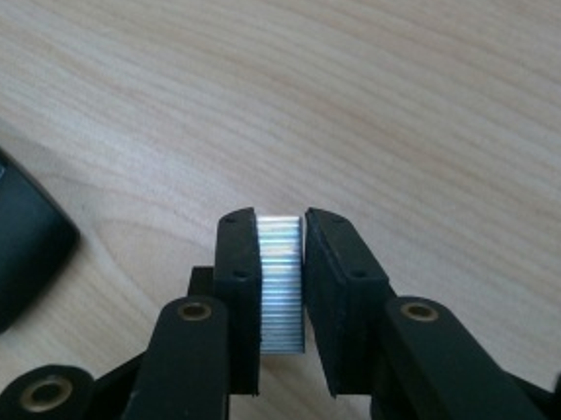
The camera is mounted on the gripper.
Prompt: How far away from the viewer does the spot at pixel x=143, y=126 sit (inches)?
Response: 5.6 in

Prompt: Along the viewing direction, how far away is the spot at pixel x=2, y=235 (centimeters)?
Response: 11.4 cm

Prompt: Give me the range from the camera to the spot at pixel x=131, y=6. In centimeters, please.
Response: 16.1 cm

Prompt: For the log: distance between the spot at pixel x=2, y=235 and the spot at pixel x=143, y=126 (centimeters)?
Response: 5.6 cm

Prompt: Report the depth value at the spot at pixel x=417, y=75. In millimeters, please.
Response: 153 mm

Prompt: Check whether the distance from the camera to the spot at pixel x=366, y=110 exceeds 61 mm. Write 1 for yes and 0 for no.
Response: 1

